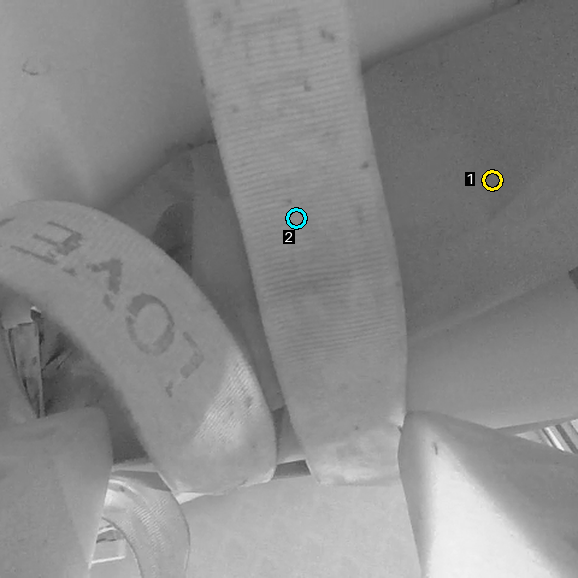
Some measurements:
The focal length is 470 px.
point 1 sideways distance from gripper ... 42 millimeters right
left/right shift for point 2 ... 7 millimeters right
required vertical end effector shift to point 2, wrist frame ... 43 millimeters up
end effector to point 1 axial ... 15 millimeters
